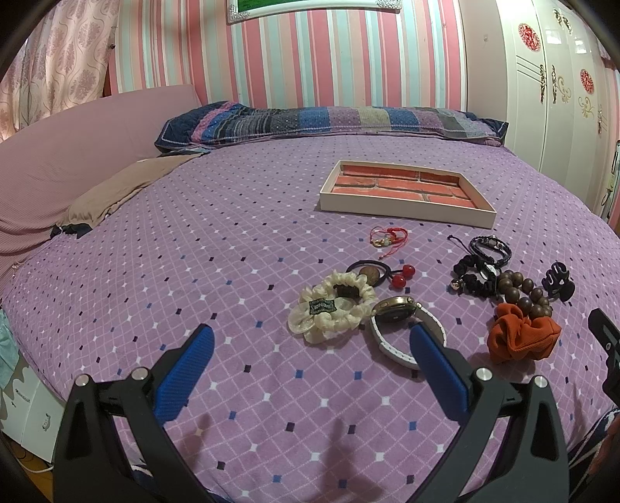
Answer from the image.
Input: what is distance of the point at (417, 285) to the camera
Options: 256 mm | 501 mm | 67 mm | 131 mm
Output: 256 mm
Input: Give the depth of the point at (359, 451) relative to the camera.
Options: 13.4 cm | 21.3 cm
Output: 13.4 cm
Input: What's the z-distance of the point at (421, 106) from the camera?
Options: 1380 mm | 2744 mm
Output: 1380 mm
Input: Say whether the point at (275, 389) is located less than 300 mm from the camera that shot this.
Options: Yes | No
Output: Yes
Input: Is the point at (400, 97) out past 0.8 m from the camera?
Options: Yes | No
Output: Yes
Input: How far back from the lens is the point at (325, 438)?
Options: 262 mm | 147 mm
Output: 147 mm
